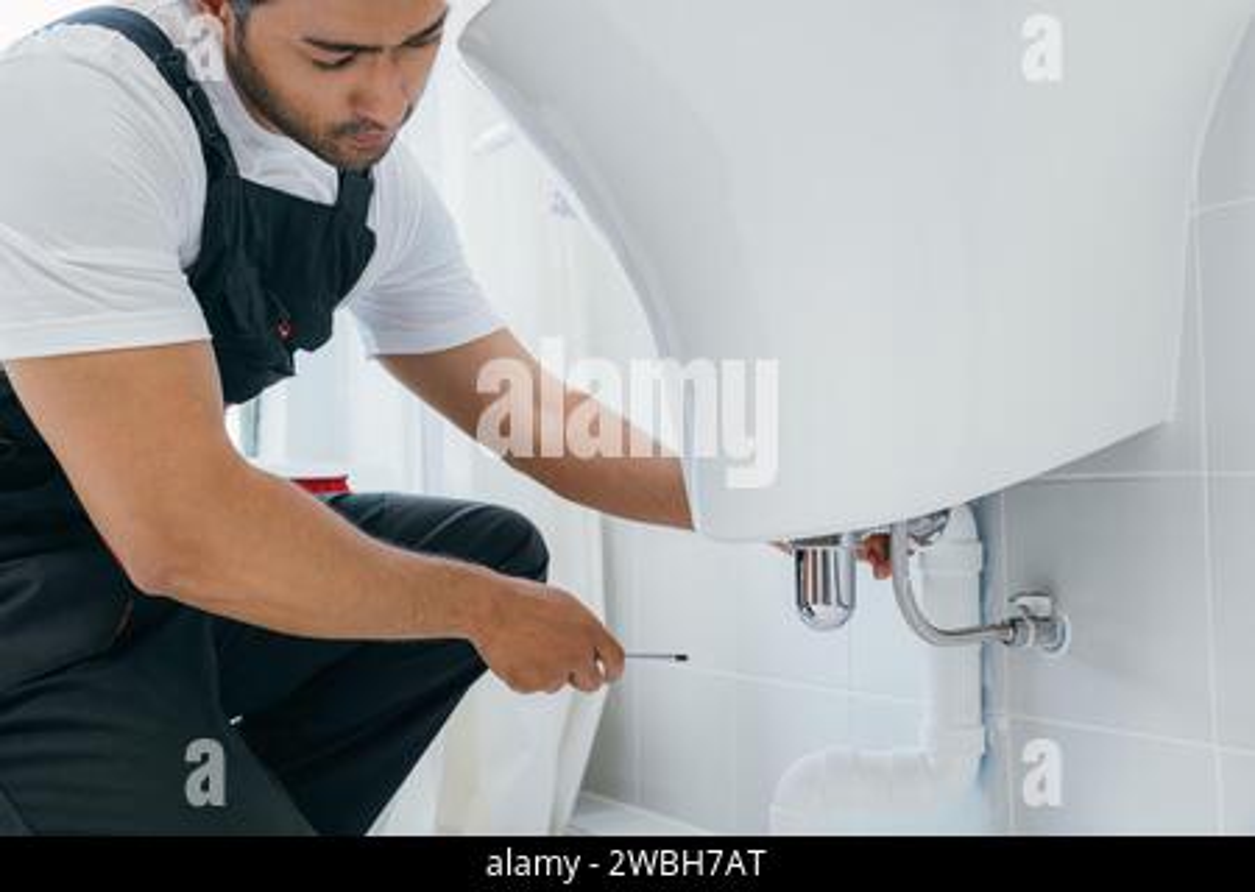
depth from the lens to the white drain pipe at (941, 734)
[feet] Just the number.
6.1

